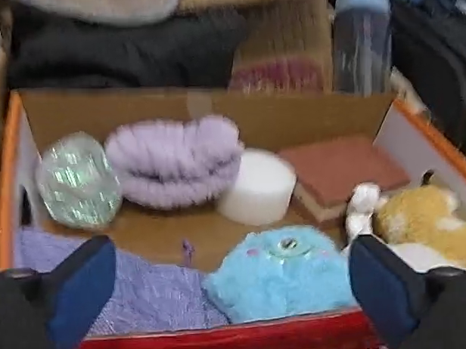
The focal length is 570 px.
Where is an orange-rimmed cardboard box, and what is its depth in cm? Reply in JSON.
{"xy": [464, 167], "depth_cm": 40.1}
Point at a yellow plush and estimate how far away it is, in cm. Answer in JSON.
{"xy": [434, 227], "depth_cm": 36.0}
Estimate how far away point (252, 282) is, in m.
0.31
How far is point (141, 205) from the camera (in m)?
0.41
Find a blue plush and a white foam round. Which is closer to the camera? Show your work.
Blue plush: at (279, 276), depth: about 31.4 cm
White foam round: at (258, 186), depth: about 40.9 cm
Compare the depths: 31.4 < 40.9
Closer to the camera: blue plush
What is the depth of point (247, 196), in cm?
40.6
